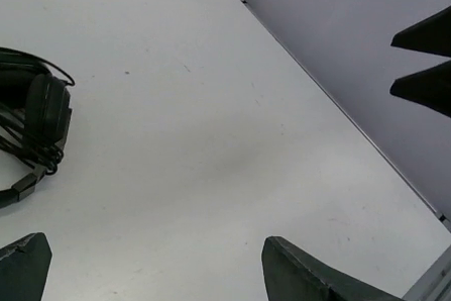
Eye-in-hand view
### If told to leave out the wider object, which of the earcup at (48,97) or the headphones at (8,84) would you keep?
the earcup

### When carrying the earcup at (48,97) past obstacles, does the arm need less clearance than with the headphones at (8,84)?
yes

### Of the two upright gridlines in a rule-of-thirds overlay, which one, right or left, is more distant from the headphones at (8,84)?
right

